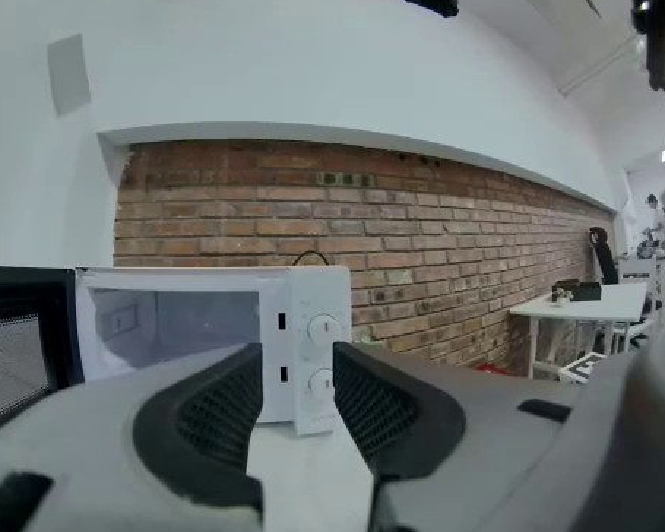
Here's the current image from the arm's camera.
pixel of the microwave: <304, 348>
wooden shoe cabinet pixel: No wooden shoe cabinet in this image.
